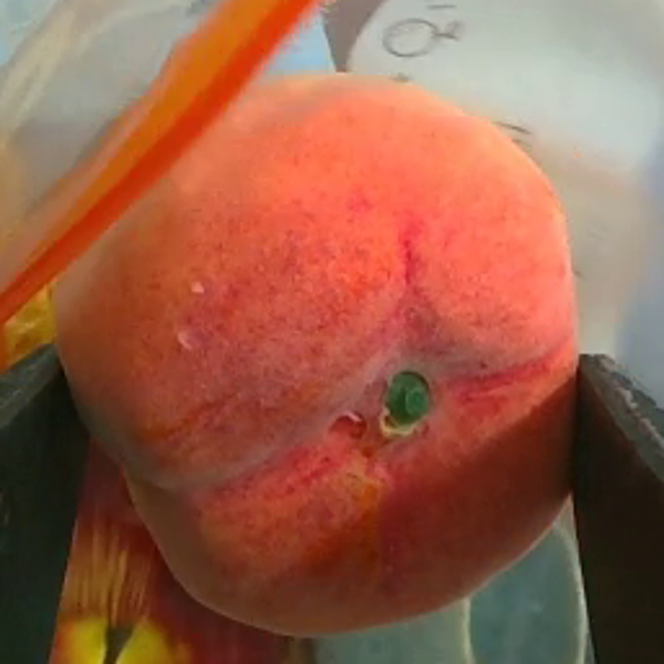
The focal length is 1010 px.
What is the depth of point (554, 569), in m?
0.451
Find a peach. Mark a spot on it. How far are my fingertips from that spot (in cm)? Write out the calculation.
Where the fingertips would meet: pixel (327, 374), depth ≈ 14.8 cm
Peach: pixel (319, 342), depth ≈ 11.7 cm
Ahead = object depth - fingertip depth = 11.7 - 14.8 = -3.1 cm
Right of the fingertips ≈ 0.1 cm
Down from the fingertips ≈ -0.9 cm
Straight-line distance = sqrt(ahead^2 + right^2 + down^2) = sqrt((-3.1)^2 + 0.1^2 + (-0.9)^2) = 3.2 cm
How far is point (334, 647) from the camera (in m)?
0.398
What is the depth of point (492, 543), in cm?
12.9
